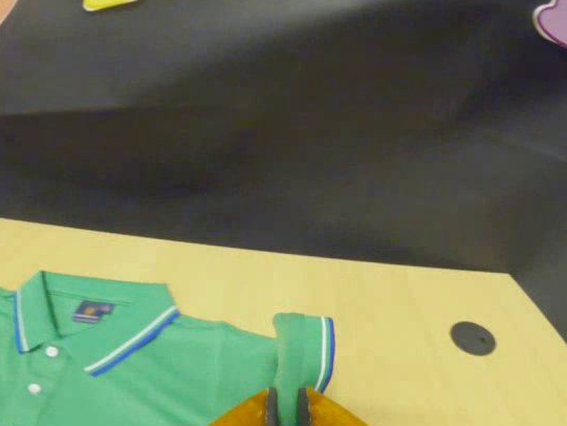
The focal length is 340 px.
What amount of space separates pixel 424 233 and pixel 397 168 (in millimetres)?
108

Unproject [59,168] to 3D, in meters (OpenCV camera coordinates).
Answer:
(-0.326, -0.083, 0.406)

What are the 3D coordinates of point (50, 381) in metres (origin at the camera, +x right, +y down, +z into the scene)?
(-0.178, 0.135, 0.175)

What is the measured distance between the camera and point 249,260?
1.280 ft

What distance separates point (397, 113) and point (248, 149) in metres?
0.17

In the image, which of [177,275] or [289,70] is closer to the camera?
[289,70]

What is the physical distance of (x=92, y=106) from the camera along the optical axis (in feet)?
1.15

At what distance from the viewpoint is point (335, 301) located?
1.073 feet

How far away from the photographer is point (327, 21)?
0.28 meters

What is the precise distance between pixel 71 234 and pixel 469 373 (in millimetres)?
515

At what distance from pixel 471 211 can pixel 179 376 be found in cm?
38.0

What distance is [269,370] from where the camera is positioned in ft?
0.74

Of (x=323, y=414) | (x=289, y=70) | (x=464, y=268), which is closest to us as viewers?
(x=323, y=414)

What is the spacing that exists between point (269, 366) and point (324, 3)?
0.38 m

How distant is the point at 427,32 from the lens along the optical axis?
0.27 m

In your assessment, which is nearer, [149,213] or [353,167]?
[353,167]

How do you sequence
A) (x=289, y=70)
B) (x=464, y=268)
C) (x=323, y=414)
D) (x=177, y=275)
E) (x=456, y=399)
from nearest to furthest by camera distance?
(x=323, y=414) < (x=456, y=399) < (x=289, y=70) < (x=177, y=275) < (x=464, y=268)

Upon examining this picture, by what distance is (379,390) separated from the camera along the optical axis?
219 mm

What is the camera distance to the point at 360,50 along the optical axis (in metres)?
0.30

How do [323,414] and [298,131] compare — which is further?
[298,131]

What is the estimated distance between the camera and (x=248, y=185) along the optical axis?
1.327 ft

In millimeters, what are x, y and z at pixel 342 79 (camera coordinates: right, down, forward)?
(59, -158, 319)

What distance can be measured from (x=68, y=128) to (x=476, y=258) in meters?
0.59
